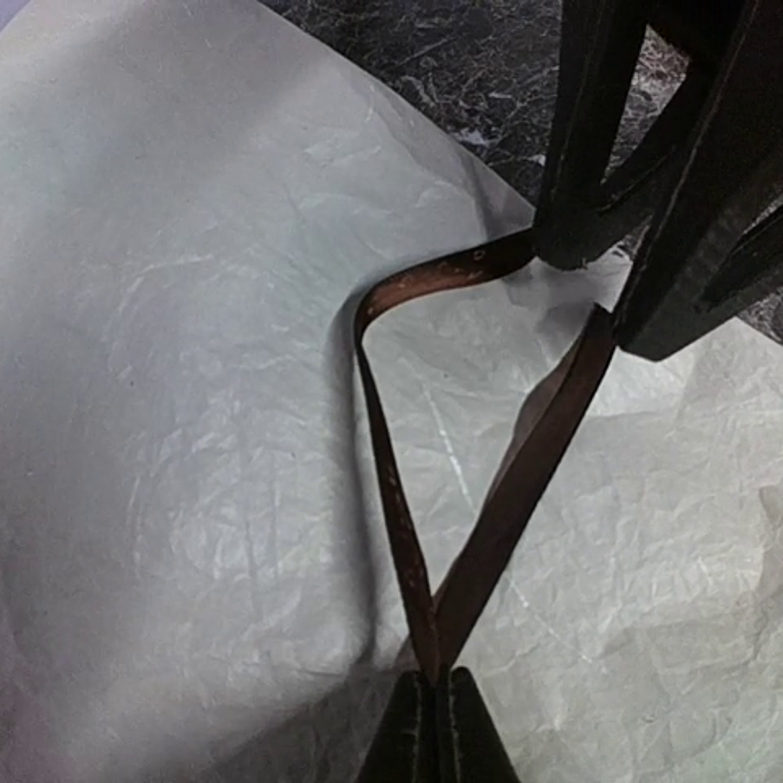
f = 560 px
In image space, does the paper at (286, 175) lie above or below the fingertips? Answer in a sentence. The paper at (286, 175) appears above the fingertips in the image.
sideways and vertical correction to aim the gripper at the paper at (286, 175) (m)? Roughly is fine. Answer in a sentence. The horizontal and vertical correction to target the paper at (286, 175) is 0.04 m to the left and 0.08 m up.
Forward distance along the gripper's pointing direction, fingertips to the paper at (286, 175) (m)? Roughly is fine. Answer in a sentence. Counting only the direction the gripper points, the paper at (286, 175) is ahead of the jaw tips by 0.08 m.
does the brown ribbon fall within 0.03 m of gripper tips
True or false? true
